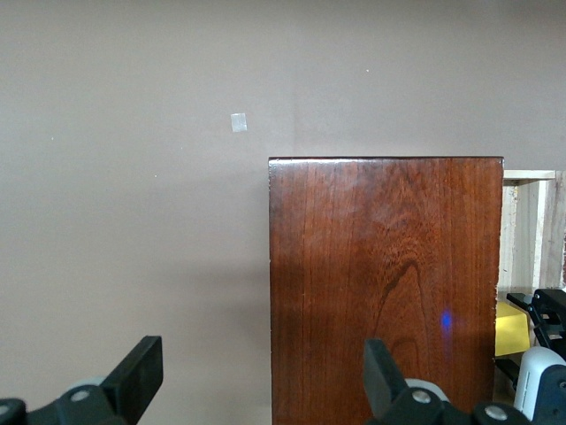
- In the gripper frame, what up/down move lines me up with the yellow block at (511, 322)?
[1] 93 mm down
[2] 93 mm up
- 1
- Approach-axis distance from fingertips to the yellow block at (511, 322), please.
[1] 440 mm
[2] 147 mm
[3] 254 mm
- 3
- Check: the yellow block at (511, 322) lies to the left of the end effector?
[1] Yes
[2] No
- 2
